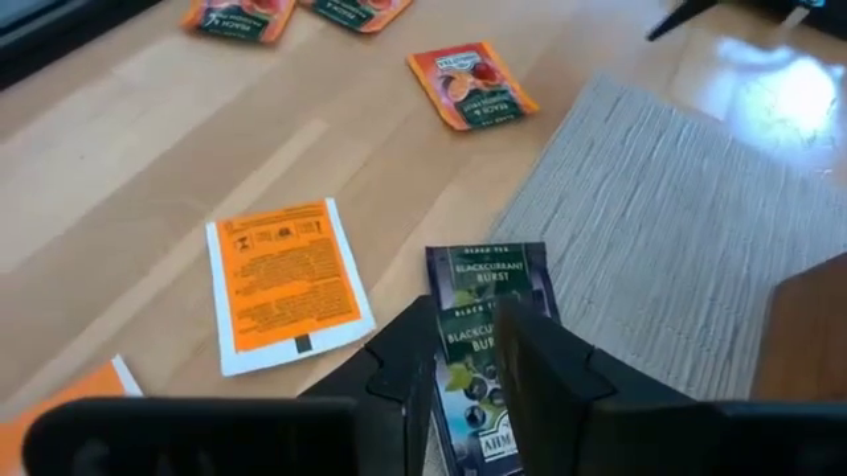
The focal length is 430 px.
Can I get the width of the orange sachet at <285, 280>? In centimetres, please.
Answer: About 6.5 cm across.
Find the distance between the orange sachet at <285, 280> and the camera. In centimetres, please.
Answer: Roughly 20.3 cm.
